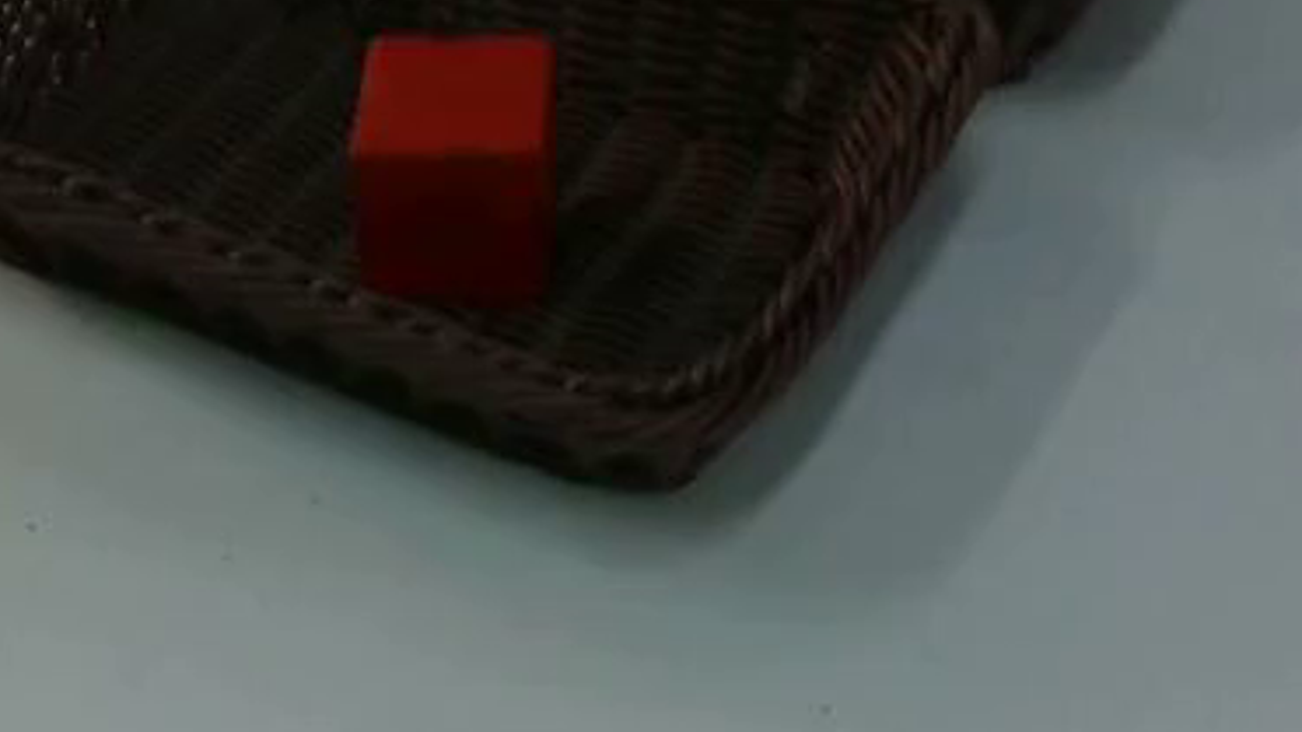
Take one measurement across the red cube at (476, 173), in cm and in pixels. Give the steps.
Real size ≈ 5.1 cm
Edges: (351, 173), (554, 173)
Size in pixels = 554 − 351 = 203 px
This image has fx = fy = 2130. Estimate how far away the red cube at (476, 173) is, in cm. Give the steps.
Distance = focal length × real size / size in pixels = 2130 × 5.1 / 203 = 53.5 cm
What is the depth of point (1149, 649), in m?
0.499
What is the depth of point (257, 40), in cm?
65.0
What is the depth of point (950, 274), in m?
0.590
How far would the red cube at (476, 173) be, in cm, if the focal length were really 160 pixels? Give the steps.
Distance = focal length × real size / size in pixels = 160 × 5.1 / 203 = 4.0 cm
